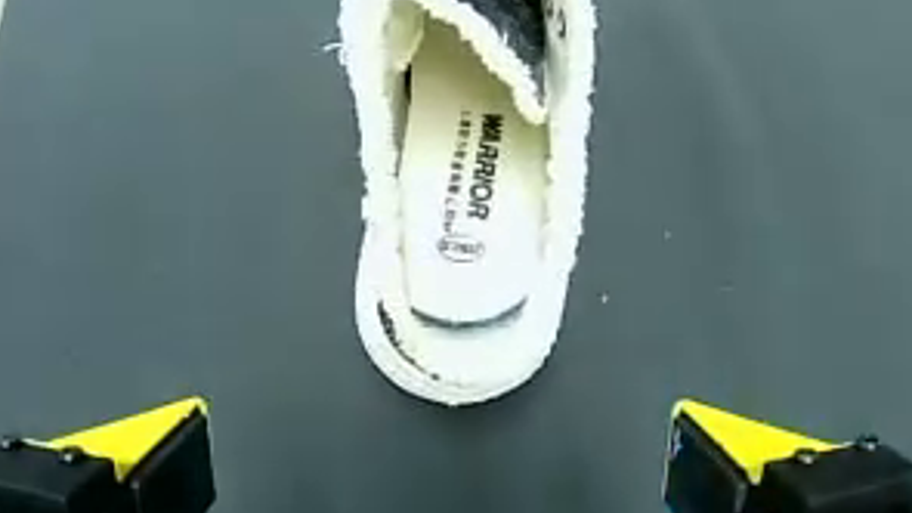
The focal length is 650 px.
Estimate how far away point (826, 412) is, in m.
0.23
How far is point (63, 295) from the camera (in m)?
0.25
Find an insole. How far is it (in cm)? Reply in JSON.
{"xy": [471, 156], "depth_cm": 25.9}
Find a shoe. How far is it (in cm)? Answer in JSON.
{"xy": [465, 1], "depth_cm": 20.1}
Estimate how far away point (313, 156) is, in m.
0.29
